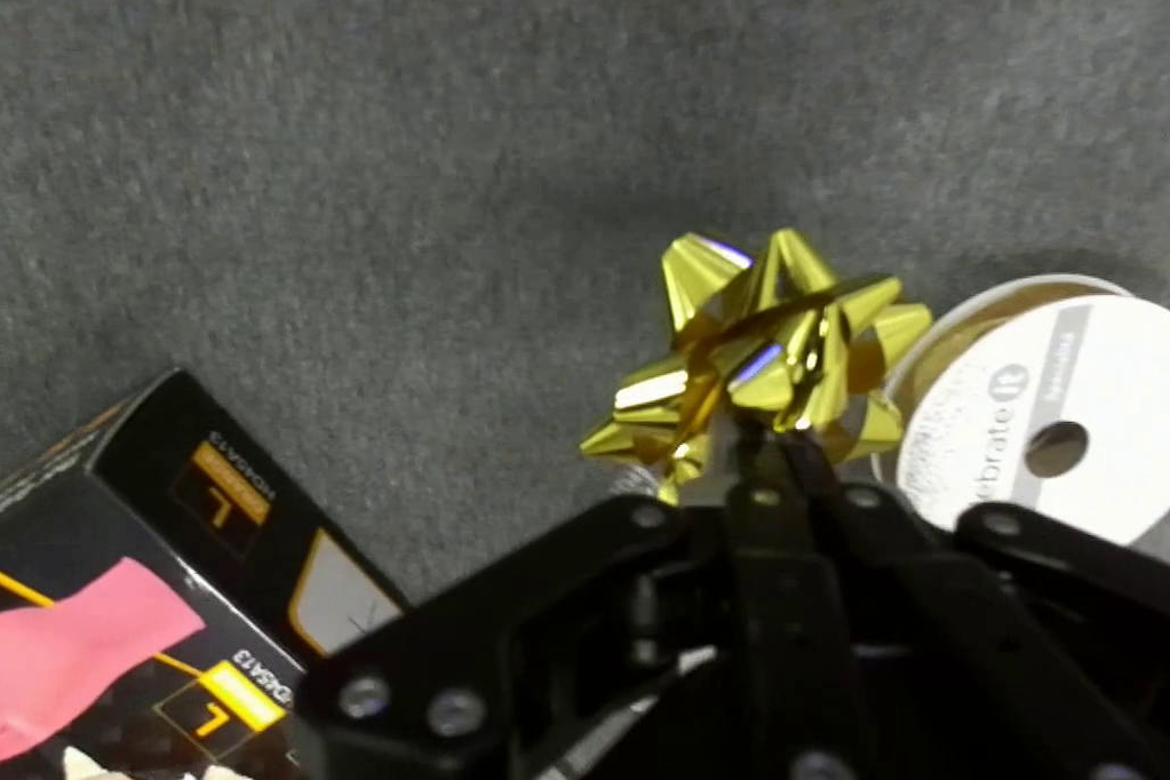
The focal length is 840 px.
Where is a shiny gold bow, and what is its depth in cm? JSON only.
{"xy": [793, 347], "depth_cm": 15.4}
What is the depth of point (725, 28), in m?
0.21
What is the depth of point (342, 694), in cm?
8.4
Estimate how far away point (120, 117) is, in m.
0.21
